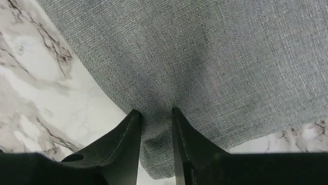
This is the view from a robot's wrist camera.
Query: Give the lateral move that would center the gripper on the napkin @ 211,28.
Result: right: 2.9 centimeters
Query: fingertips to the napkin @ 211,28, forward component along the gripper's pointing direction only?
Result: 1.5 centimeters
